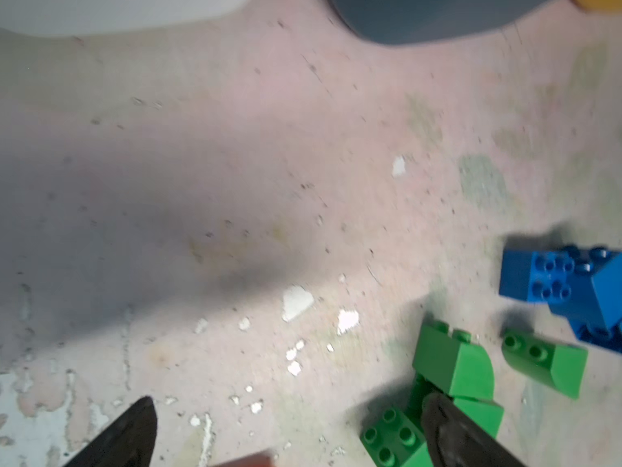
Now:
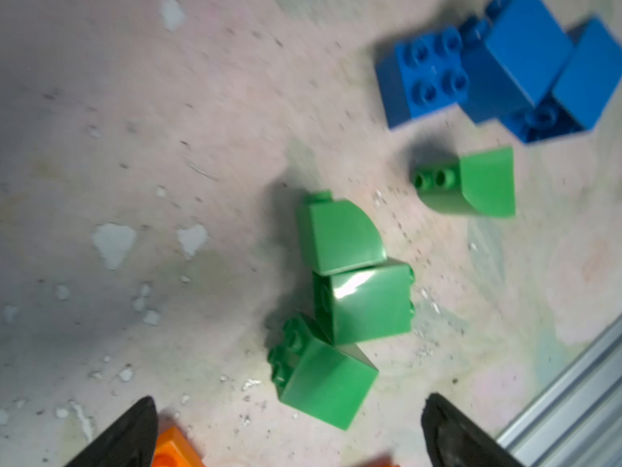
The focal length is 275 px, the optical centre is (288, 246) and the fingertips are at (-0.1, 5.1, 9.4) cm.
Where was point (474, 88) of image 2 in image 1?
[571, 299]
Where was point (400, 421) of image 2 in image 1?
out of view
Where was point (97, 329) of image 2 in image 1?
[254, 362]
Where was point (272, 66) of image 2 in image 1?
[443, 224]
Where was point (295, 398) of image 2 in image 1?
out of view
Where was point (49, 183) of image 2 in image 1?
[275, 243]
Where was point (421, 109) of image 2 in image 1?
[535, 298]
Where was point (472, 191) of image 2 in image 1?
[556, 371]
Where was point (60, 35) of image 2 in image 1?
[329, 153]
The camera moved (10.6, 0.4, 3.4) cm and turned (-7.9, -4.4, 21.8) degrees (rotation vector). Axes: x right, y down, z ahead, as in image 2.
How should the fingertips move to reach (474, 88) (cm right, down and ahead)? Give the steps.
Match in image 1: (571, 299)
Lens distortion: small
Without the rotation = (571, 299) rotated by (7.9, 4.4, -21.8) degrees = (613, 141)
Parallax in x = 613 − 474 = 139 px
Pixels from centre = 613 − 288 = 325 px
Depth = (focal length × move right − pixels from centre × move ahead) ÷ parallax = (275 × 10.6 − 325 × 3.4) ÷ 139 = (2915 − 1105) ÷ 139 = 1810 ÷ 139 = 13.0 cm
Right of the camera ≈ 8.8 cm
Down from the camera ≈ -7.0 cm
From the fingertips = (right, down, depth) − fingertips = (8.8, -7.0, 13.0) − (-0.1, 5.1, 9.4) = (8.9, -12.1, 3.6) cm
Would the fingertips close on that exact spot? no
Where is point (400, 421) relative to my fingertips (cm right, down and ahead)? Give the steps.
Match in image 1: out of view, so can't triangulate
Depth ≈ 17.6 cm
Right of the camera ≈ 7.2 cm
Down from the camera ≈ 10.4 cm
From the fingertips = (right, down, depth) − fingertips = (7.2, 10.4, 17.6) − (-0.1, 5.1, 9.4) = (7.3, 5.3, 8.2) cm
Would the fingertips close on that exact spot? no
